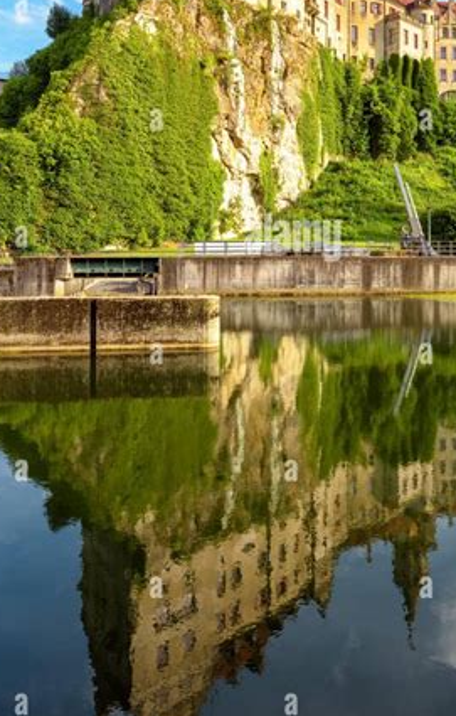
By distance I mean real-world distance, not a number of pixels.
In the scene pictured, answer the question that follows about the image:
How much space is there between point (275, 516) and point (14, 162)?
4727 cm

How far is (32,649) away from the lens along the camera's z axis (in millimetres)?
8058

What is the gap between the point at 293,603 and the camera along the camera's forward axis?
8.73 metres

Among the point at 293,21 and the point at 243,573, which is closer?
the point at 243,573

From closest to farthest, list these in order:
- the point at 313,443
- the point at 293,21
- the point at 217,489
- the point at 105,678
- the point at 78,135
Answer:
the point at 105,678 < the point at 217,489 < the point at 313,443 < the point at 78,135 < the point at 293,21

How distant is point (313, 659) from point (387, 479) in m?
5.17

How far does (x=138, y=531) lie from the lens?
34.7 ft

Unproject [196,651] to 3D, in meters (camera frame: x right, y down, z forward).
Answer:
(-0.30, 2.90, 7.89)

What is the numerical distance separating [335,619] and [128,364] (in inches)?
617

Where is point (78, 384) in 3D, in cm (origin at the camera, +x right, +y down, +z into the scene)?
(-392, 66, 2037)

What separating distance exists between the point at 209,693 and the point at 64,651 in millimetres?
1651

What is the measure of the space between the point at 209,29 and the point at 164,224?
20419mm

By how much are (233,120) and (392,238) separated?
718 inches

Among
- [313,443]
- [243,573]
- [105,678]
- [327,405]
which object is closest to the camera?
[105,678]

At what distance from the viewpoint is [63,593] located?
9179mm

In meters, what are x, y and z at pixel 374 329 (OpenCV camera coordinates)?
(6.43, -1.26, 32.46)

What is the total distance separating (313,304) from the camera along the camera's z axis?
1800 inches

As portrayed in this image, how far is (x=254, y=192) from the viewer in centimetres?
6936

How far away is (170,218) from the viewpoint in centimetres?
6002

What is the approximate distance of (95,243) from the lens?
55.9 meters

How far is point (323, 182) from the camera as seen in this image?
77697 mm

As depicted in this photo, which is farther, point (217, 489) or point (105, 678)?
point (217, 489)
